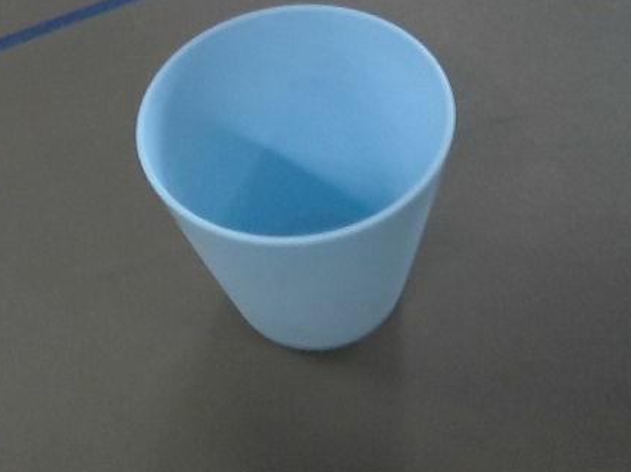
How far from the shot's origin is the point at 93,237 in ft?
0.823

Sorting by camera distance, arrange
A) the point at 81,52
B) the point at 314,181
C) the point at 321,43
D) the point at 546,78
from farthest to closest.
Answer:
the point at 81,52, the point at 546,78, the point at 314,181, the point at 321,43

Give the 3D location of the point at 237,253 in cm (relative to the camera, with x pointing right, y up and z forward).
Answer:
(-1.8, -0.4, 15.6)

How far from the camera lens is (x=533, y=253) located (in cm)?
23.2

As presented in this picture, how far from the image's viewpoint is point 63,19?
322 millimetres

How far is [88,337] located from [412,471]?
0.371 feet

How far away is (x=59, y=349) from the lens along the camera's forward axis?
0.746 ft

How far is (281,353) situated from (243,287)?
0.048m

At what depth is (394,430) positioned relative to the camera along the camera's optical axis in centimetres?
20.4

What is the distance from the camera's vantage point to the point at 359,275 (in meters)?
0.171

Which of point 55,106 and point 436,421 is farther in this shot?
point 55,106

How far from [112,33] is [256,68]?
6.00 inches

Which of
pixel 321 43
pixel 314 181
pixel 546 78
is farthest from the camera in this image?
pixel 546 78

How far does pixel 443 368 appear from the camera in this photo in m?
0.213

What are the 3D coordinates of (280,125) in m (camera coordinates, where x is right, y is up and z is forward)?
(-0.011, 0.034, 0.208)

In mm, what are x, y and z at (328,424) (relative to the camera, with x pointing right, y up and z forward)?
(4, -56, 207)

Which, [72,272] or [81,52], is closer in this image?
[72,272]

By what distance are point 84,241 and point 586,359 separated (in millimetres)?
175

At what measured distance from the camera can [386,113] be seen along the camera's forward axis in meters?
0.196

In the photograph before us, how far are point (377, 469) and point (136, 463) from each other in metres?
0.071

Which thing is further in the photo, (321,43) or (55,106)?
(55,106)

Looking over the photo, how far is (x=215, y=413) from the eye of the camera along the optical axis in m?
0.211

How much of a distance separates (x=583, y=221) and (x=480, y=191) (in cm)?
3.6
